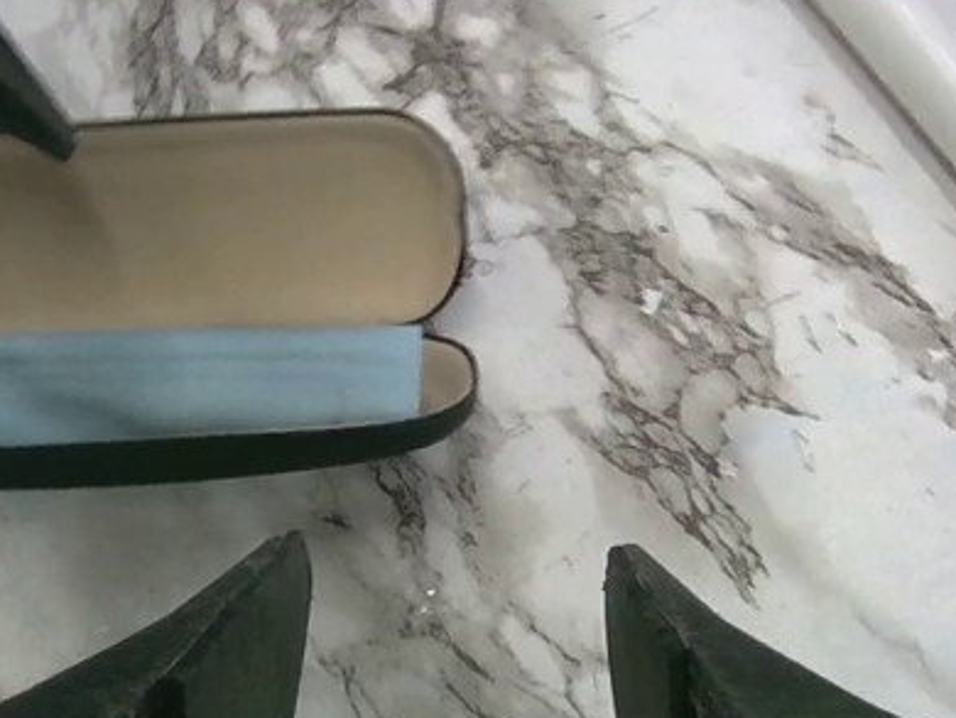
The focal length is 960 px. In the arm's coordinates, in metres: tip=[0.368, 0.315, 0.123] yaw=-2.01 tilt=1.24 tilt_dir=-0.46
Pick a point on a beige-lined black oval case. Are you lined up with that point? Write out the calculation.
Beige-lined black oval case: at (290, 221)
Going straight down, the gripper lands at: (447, 669)
Error right in the image ≈ -0.044 m
Error up in the image ≈ 0.119 m
Image right, in the arm's axes = (cos(yaw), sin(yaw)) = (cos(-2.01), sin(-2.01)) = (-0.425, -0.905)
Image up, in the arm's axes = (-sin(yaw), cos(yaw)) = (0.905, -0.425)
Move = error right · image right + error up · image up = -0.044 · (-0.425, -0.905) + 0.119 · (0.905, -0.425) = (0.126, -0.011) m
New position = tip + move = (0.368, 0.315) + (0.126, -0.011) = (0.494, 0.304) m
Distance to move = √(0.126² + (-0.011)²) = 0.126 m
Lined up (within 0.02 m)? 0.126 ≥ 0.02, so no
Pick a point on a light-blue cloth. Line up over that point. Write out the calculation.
Light-blue cloth: at (104, 385)
Going straight down, the gripper lands at: (447, 669)
Error right in the image ≈ -0.082 m
Error up in the image ≈ 0.062 m
Image right, in the arm's axes = (cos(yaw), sin(yaw)) = (cos(-2.01), sin(-2.01)) = (-0.425, -0.905)
Image up, in the arm's axes = (-sin(yaw), cos(yaw)) = (0.905, -0.425)
Move = error right · image right + error up · image up = -0.082 · (-0.425, -0.905) + 0.062 · (0.905, -0.425) = (0.091, 0.048) m
New position = tip + move = (0.368, 0.315) + (0.091, 0.048) = (0.459, 0.363) m
Distance to move = √(0.091² + 0.048²) = 0.103 m
Lined up to begin with (within 0.02 m)? 0.103 ≥ 0.02, so no
